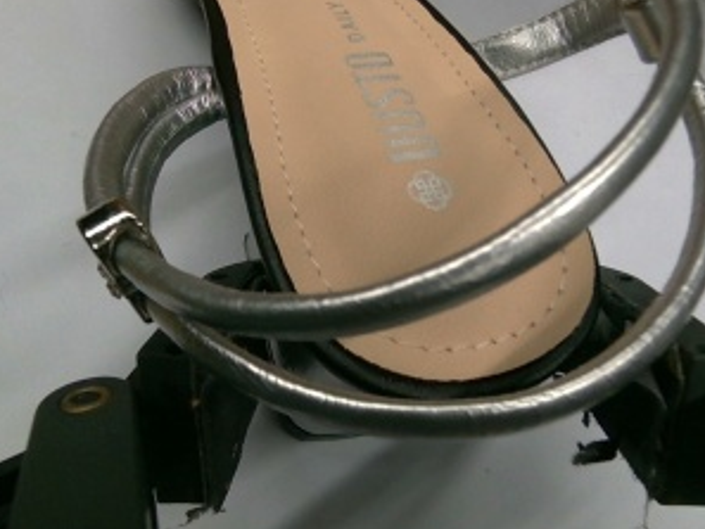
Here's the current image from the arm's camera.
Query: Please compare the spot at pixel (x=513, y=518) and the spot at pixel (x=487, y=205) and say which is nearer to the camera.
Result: Going with the spot at pixel (x=487, y=205).
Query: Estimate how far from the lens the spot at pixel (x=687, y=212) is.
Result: It's about 0.152 m away.
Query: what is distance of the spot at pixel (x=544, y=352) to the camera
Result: Approximately 0.069 m.
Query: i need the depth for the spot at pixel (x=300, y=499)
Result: It's about 0.103 m away.
